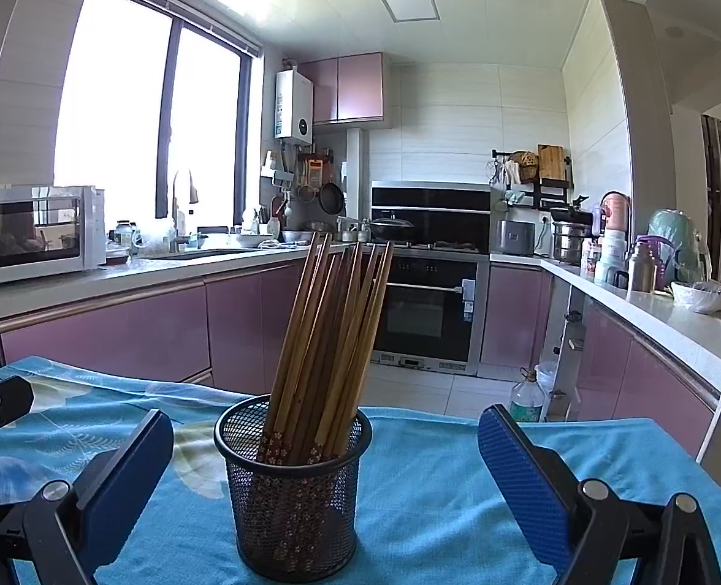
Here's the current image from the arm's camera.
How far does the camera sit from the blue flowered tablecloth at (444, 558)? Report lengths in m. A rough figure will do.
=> 0.2 m
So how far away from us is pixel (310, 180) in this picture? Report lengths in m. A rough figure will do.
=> 2.8 m
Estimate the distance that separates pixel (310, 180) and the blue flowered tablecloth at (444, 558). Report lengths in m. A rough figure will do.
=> 2.9 m
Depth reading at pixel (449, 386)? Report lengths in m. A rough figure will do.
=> 2.2 m
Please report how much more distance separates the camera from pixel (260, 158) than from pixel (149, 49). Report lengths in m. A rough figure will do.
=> 0.9 m
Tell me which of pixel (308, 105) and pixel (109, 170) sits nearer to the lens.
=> pixel (109, 170)
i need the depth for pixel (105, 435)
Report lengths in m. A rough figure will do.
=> 0.3 m
